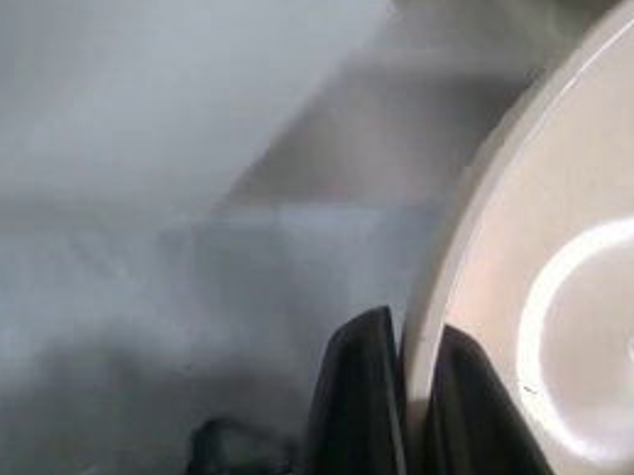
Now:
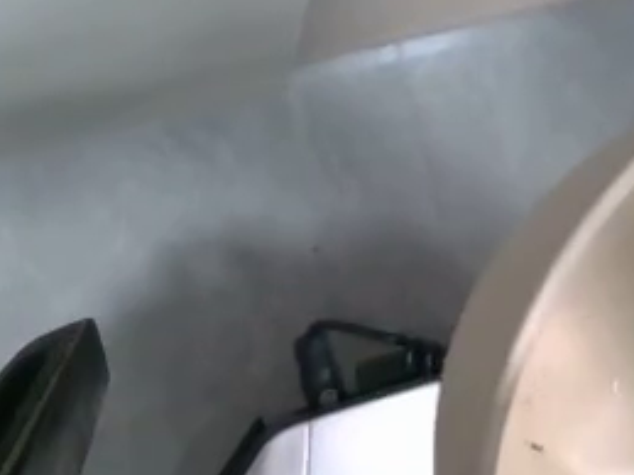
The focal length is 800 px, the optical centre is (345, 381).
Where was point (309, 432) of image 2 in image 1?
out of view
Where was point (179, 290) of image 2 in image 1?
[58, 385]
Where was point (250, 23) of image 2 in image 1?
[205, 170]
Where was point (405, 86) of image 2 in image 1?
[279, 244]
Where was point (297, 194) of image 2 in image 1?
[178, 317]
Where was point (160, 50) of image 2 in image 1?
[129, 176]
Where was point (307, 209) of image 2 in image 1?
[184, 331]
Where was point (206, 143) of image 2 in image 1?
[103, 259]
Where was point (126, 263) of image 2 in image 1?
[10, 353]
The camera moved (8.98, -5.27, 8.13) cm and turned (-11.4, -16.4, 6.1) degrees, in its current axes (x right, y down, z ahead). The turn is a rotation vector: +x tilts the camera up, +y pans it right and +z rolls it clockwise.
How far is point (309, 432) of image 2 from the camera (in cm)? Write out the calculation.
In image 1: out of view, so can't triangulate
Depth by eye ≈ 48.9 cm
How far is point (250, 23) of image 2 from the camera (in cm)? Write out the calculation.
In image 1: (205, 170)
Lens distortion: small
With the camera's turn undone = (205, 170) rotated by (11.4, 16.4, -6.1) degrees = (402, -4)
Shift in x = 402 − 250 = 152 px
Pixels from centre = 402 − 345 = 57 px
Depth = (focal length × move right − pixels from centre × move ahead) / shift = (800 × 8.98 − 57 × 8.13) / 152 = (7184 − 463.41) / 152 = 6720.59 / 152 = 44.2 cm
